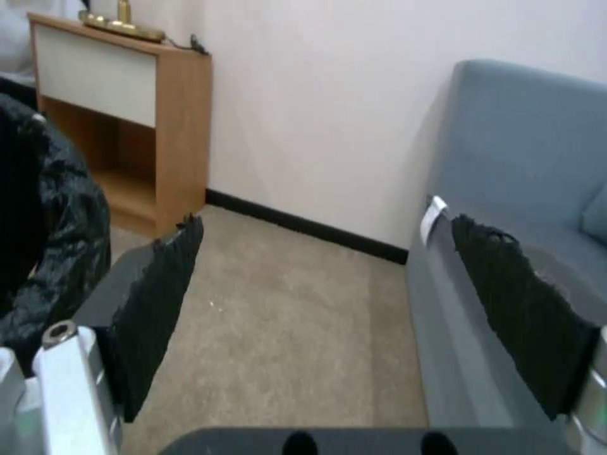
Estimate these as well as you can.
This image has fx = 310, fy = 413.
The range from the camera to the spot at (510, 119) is 0.87 m.
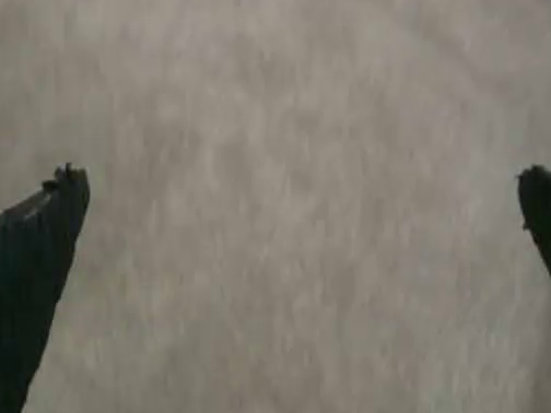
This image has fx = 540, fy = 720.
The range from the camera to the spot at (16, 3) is 0.48 m.
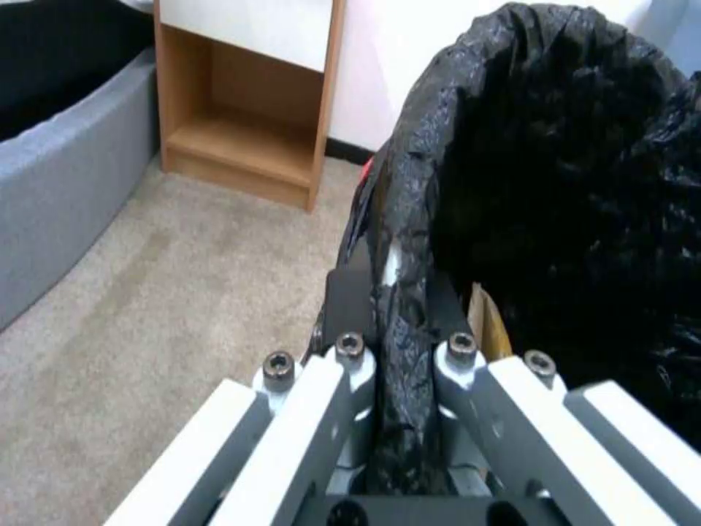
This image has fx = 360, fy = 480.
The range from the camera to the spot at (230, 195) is 0.92 m.
